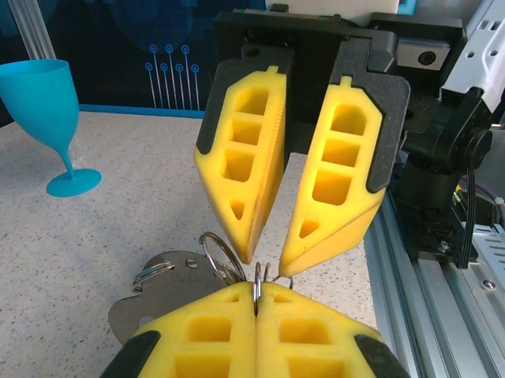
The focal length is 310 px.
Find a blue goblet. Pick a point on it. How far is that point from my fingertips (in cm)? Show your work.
Where the fingertips would meet: pixel (256, 301), depth ≈ 9.3 cm
Blue goblet: pixel (37, 90), depth ≈ 34.2 cm
Forward = object depth − fingertip depth = 34.2 − 9.3 = 24.9 cm
Right of the fingertips ≈ -24.4 cm
Down from the fingertips ≈ -14.4 cm
Straight-line distance = √(forward² + right² + down²) = √(24.9² + (-24.4)² + (-14.4)²) = 37.7 cm
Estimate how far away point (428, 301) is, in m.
0.285
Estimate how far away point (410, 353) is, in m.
0.251
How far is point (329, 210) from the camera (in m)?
0.092
